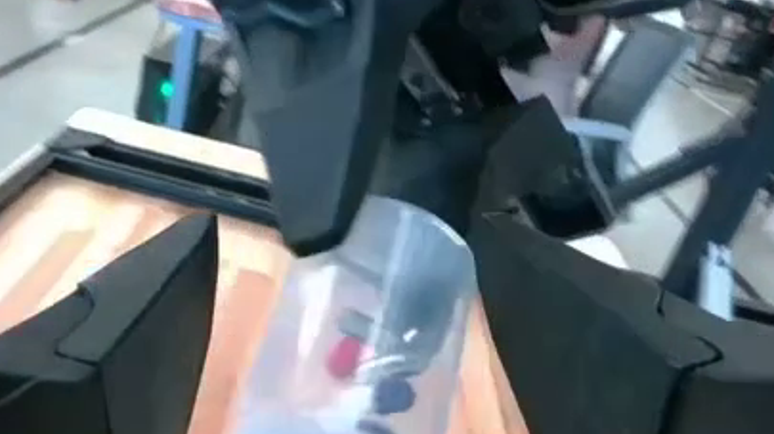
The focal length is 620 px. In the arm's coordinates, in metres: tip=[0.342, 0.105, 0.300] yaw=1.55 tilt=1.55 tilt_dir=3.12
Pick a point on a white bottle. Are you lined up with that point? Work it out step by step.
White bottle: at (356, 369)
Where the gripper would land if lowered vertically: (348, 281)
Error right in the picture ≈ 0.002 m
Error up in the picture ≈ -0.013 m
Picture right, in the arm's axes = (cos(yaw), sin(yaw)) = (cos(1.55), sin(1.55)) = (0.021, 1.000)
Picture up, in the arm's axes = (-sin(yaw), cos(yaw)) = (-1.000, 0.021)
Move = error right · picture right + error up · picture up = 0.002 · (0.021, 1.000) + (-0.013) · (-1.000, 0.021) = (0.013, 0.002) m
Goal = tip + move = (0.342, 0.105) + (0.013, 0.002) = (0.355, 0.107) m
Length of the move = √(0.013² + 0.002²) = 0.013 m
Lined up (within 0.02 m)? 0.013 < 0.02, so yes
